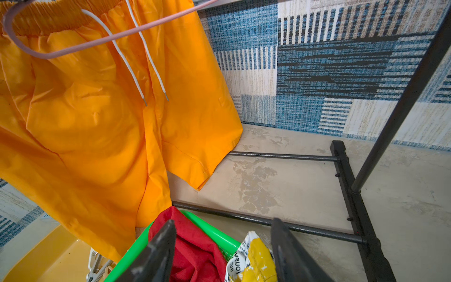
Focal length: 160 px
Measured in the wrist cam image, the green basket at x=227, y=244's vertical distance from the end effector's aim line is 6 inches down.
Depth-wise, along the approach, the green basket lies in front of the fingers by 4 inches.
